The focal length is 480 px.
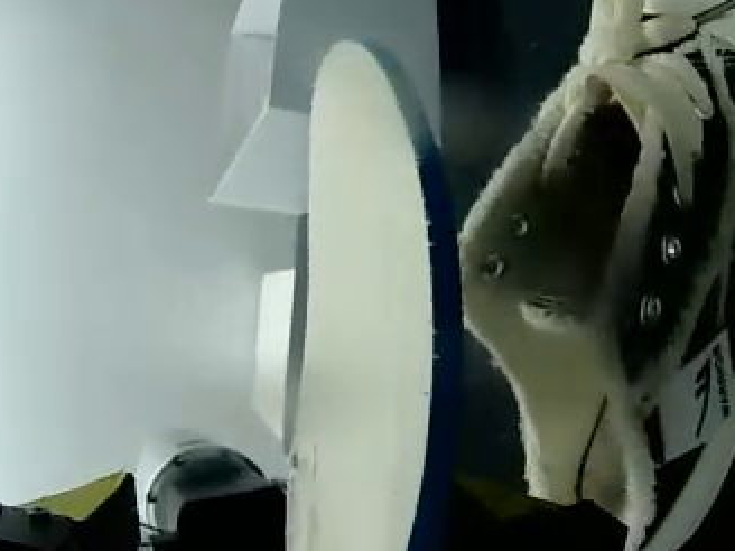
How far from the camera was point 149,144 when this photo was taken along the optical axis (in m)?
1.408

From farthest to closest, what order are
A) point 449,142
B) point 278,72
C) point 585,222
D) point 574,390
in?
1. point 449,142
2. point 278,72
3. point 574,390
4. point 585,222

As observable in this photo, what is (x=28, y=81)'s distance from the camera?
48.04 inches

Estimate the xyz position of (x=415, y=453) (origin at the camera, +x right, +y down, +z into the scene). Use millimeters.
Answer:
(8, 26, 67)

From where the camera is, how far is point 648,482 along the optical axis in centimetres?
11.7

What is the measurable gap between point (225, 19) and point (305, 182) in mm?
1373

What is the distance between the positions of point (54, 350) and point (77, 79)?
937 millimetres

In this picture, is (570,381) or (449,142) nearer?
(570,381)

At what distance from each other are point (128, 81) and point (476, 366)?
5.108ft

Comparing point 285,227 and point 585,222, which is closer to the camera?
point 585,222

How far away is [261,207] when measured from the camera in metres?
0.638

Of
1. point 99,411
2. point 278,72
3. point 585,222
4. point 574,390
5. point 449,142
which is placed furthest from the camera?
point 99,411

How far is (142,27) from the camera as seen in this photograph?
138.1cm

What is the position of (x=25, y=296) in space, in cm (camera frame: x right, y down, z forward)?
(-109.1, 5.1, 123.1)

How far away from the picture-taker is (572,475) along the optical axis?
18.6cm

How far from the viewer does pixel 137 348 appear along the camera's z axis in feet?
4.567

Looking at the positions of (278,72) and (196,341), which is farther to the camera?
(196,341)

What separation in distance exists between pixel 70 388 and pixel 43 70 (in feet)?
3.670

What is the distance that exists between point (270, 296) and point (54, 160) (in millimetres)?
863

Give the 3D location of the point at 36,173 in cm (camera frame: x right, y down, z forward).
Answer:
(-106.2, -36.3, 124.9)

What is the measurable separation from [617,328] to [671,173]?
46 millimetres

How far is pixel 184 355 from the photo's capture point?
1.457 metres

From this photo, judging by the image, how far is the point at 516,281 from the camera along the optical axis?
17.0cm
